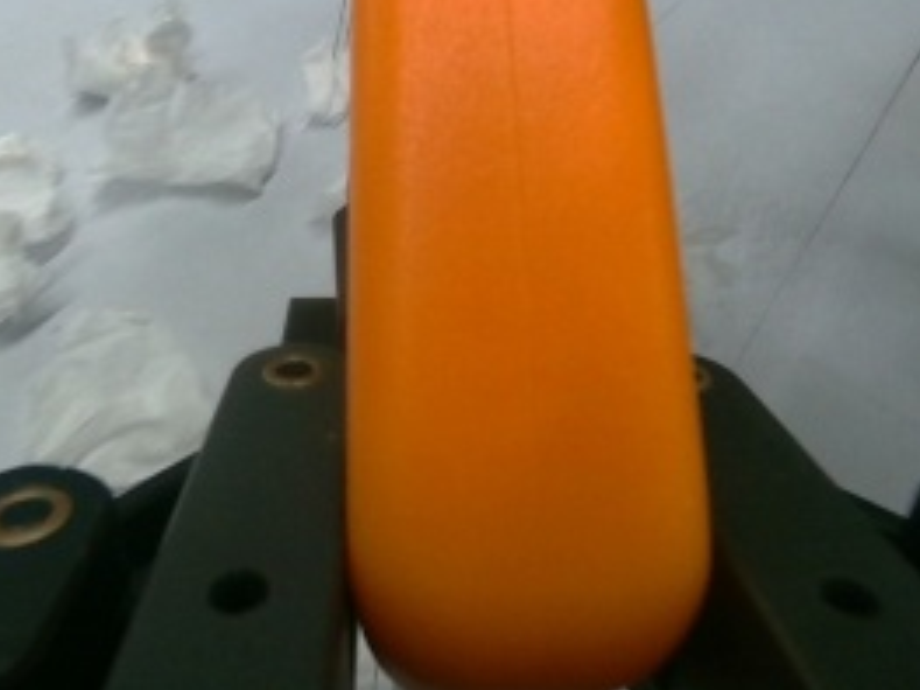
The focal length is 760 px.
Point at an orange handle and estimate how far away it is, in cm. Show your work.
Location: (529, 506)
Endpoints: (351, 313), (683, 313)
Span in the image = 683 - 351 = 332 px
True span ≈ 2.9 cm
Distance = focal length * true span / span in the image = 760 * 2.9 / 332 = 6.6 cm
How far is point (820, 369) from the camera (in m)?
0.212
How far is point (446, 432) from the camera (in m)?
0.062
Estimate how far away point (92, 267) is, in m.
0.211
